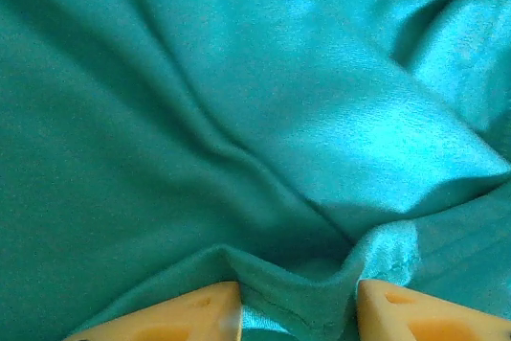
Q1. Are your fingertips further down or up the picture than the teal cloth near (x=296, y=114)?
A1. down

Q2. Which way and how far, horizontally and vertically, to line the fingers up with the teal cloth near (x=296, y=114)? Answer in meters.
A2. left: 0.001, up: 0.041

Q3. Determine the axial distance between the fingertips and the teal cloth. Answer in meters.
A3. 0.022

